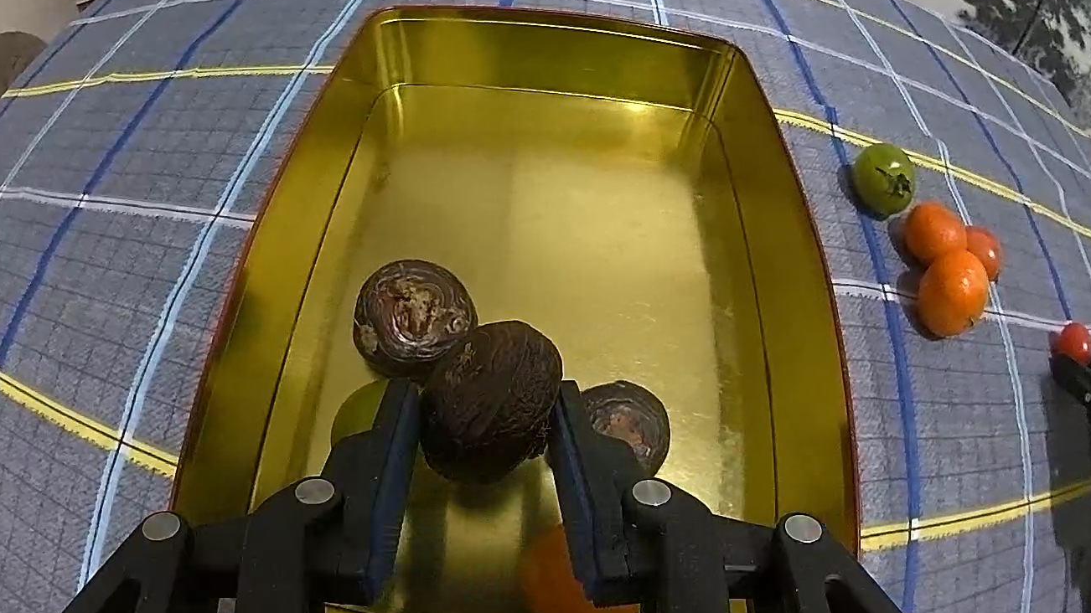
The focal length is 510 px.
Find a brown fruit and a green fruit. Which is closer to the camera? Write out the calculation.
Brown fruit: pixel (488, 397), depth: about 10.7 cm
Green fruit: pixel (880, 174), depth: about 19.2 cm
Compare the depths: 10.7 < 19.2
Closer to the camera: brown fruit
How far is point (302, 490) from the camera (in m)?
0.075
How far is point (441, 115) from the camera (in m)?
0.241
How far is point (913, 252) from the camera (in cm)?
18.8
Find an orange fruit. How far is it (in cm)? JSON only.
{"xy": [554, 594], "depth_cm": 10.9}
